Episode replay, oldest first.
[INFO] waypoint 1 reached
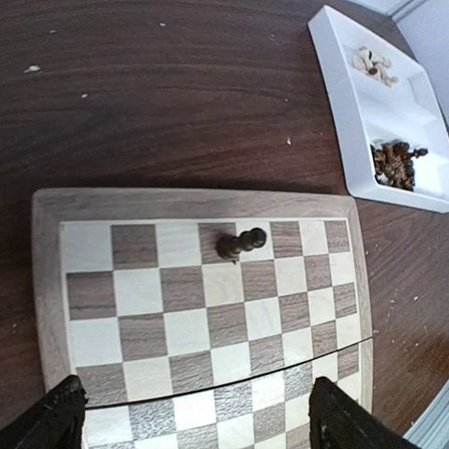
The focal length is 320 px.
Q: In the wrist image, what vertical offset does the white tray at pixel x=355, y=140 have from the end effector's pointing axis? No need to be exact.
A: up: 54 millimeters
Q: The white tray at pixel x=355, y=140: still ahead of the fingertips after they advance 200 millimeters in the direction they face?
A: yes
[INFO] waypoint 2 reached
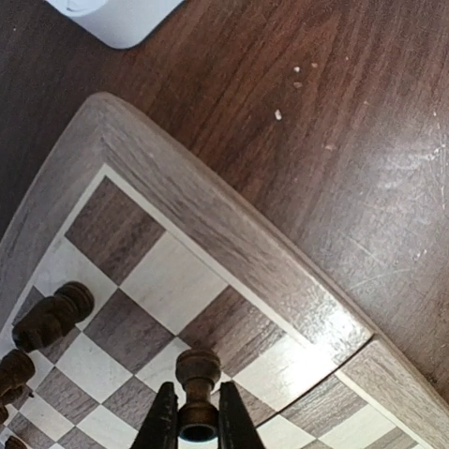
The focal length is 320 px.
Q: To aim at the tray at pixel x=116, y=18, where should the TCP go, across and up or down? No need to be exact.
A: left: 30 millimeters, then up: 118 millimeters
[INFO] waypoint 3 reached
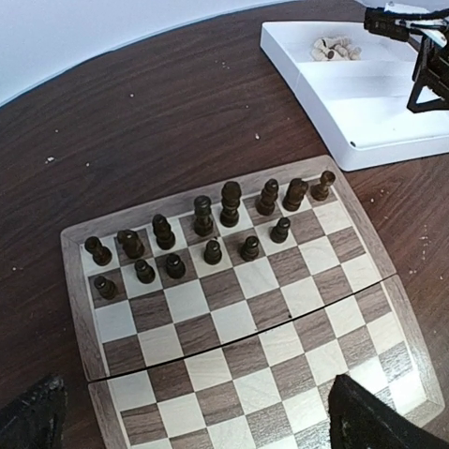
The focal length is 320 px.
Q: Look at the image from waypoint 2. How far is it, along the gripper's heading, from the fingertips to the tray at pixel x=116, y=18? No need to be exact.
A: 52 millimeters
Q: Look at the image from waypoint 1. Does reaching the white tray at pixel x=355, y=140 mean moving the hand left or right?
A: right
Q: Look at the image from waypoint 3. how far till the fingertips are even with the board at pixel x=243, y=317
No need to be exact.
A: 132 millimeters
